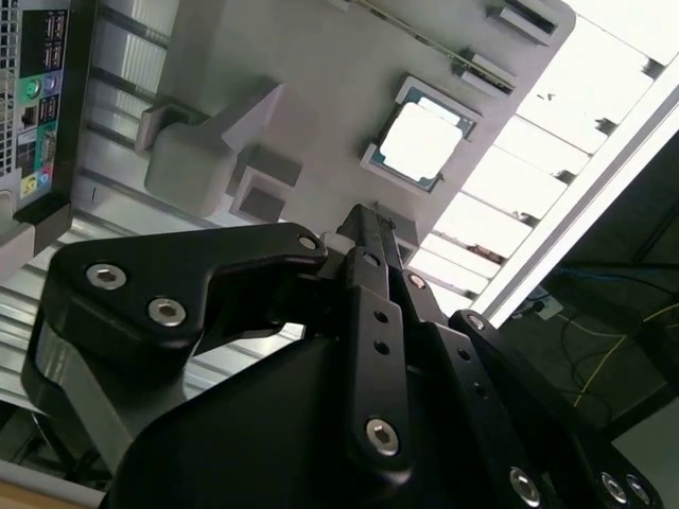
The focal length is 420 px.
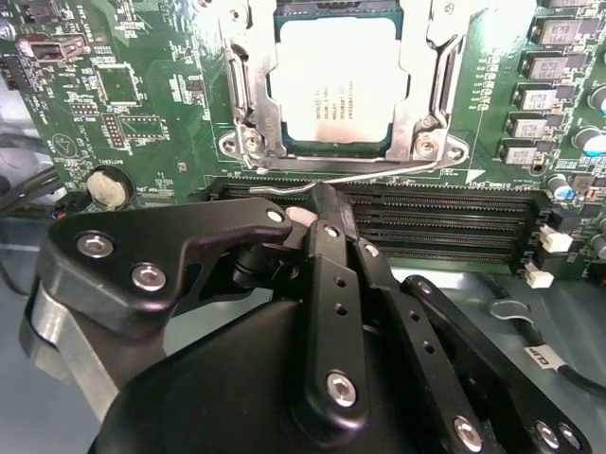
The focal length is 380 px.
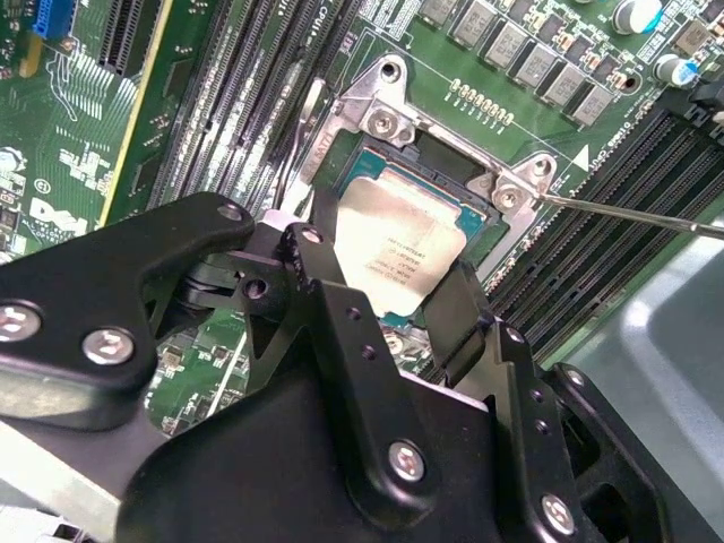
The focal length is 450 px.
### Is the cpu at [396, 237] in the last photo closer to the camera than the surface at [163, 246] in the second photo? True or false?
false

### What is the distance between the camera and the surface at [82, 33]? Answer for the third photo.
roughly 0.13 metres

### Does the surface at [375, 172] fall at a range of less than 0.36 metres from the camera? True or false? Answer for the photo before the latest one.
true

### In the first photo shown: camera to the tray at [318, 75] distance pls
roughly 0.27 metres

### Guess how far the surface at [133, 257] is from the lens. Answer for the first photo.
roughly 0.08 metres

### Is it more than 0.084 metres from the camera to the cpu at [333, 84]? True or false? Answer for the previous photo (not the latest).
true

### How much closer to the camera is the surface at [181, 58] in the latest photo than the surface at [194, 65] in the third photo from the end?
0.16 metres

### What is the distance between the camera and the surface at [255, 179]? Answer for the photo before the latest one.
roughly 0.17 metres

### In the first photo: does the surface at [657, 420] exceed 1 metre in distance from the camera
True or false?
true

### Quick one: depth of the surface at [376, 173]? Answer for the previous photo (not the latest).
roughly 0.16 metres

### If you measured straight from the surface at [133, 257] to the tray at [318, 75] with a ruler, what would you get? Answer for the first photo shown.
roughly 0.22 metres

